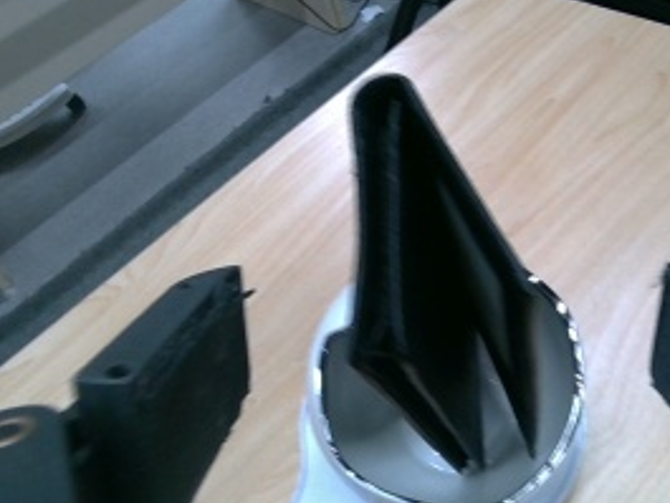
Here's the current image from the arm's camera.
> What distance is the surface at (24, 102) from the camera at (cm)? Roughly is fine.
119
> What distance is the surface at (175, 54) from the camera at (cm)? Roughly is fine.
172
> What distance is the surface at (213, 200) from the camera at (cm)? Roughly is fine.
50
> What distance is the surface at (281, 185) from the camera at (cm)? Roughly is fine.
48
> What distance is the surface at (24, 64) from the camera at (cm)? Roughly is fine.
115
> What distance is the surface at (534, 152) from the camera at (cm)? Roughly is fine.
43
